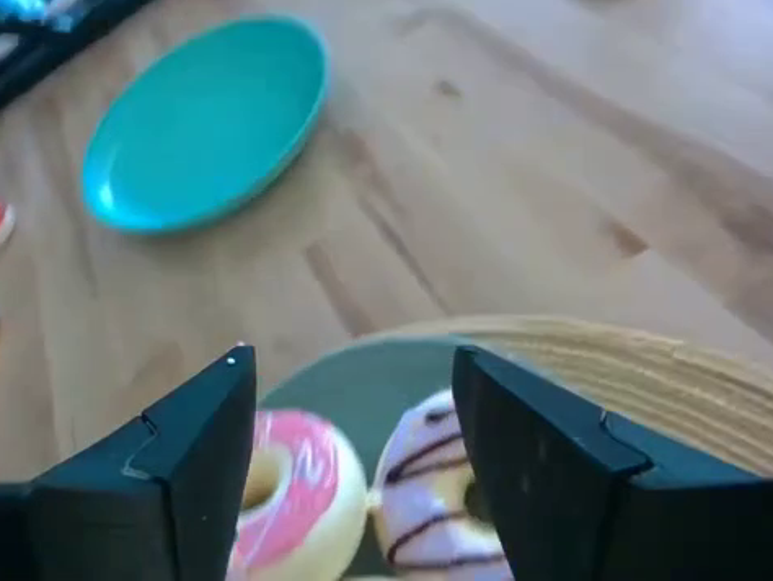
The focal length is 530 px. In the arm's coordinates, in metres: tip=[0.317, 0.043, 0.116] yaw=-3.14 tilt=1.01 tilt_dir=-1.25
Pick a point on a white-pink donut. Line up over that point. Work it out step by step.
White-pink donut: pixel (439, 545)
Spot straight below the gripper: (470, 478)
Error right in the picture: about -0.012 m
Error up in the picture: about -0.021 m
Picture right, in the arm's axes = (cos(yaw), sin(yaw)) = (cos(-3.14), sin(-3.14)) = (-1.000, -0.002)
Picture up, in the arm's axes = (-sin(yaw), cos(yaw)) = (0.002, -1.000)
Move = error right * picture right + error up * picture up = -0.012 * (-1.000, -0.002) + (-0.021) * (0.002, -1.000) = (0.012, 0.021) m
New position = tip + move = (0.317, 0.043) + (0.012, 0.021) = (0.329, 0.064) m
Distance to move = sqrt(0.012^2 + 0.021^2) = 0.024 m
Lined up before the move (within 0.02 m)? 0.024 >= 0.02, so no
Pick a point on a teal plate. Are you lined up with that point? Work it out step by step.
Teal plate: pixel (204, 129)
Spot straight below the gripper: (470, 478)
Error right in the picture: about -0.158 m
Error up in the picture: about 0.268 m
Picture right, in the arm's axes = (cos(yaw), sin(yaw)) = (cos(-3.14), sin(-3.14)) = (-1.000, -0.002)
Picture up, in the arm's axes = (-sin(yaw), cos(yaw)) = (0.002, -1.000)
Move = error right * picture right + error up * picture up = -0.158 * (-1.000, -0.002) + 0.268 * (0.002, -1.000) = (0.159, -0.268) m
New position = tip + move = (0.317, 0.043) + (0.159, -0.268) = (0.476, -0.225) m
Distance to move = sqrt(0.159^2 + (-0.268)^2) = 0.312 m
Lined up (within 0.02 m)? 0.312 >= 0.02, so no
